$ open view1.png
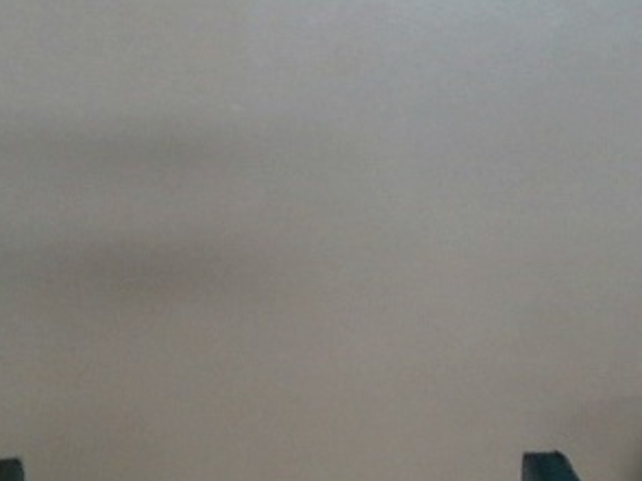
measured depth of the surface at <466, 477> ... 685 millimetres
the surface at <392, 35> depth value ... 596 millimetres
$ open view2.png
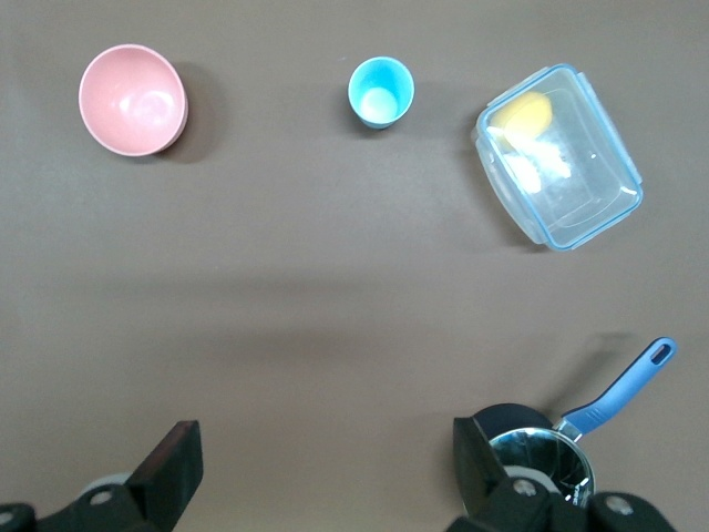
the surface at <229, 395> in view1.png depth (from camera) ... 663 millimetres
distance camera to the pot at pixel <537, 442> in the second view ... 563 millimetres
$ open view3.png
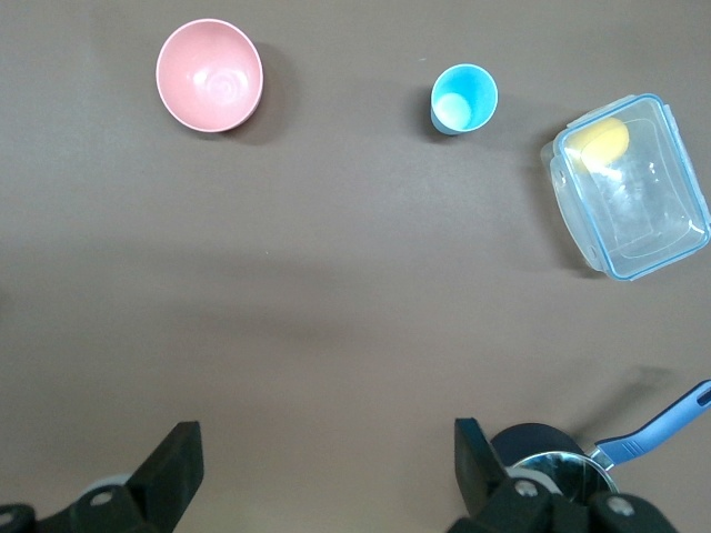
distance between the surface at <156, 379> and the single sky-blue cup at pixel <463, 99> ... 593 millimetres
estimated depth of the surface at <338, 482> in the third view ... 649 millimetres
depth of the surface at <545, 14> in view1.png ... 594 millimetres
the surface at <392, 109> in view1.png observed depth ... 610 millimetres
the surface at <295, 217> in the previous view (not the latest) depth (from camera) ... 601 millimetres
